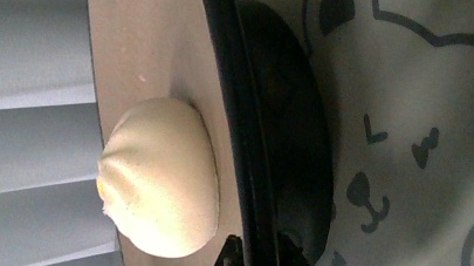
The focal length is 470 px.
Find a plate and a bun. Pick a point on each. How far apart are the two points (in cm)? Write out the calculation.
Plate: at (135, 8), depth ≈ 20.1 cm
Bun: at (162, 175), depth ≈ 15.4 cm
Difference across the image ≈ 7.0 cm
Depth difference = 20.1 - 15.4 = 4.7 cm
Total distance = √(difference across the image² + depth difference²) = √(7.0² + 4.7²) = 8.4 cm
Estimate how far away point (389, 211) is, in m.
0.12
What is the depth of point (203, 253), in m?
0.18
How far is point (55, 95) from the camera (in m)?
0.40
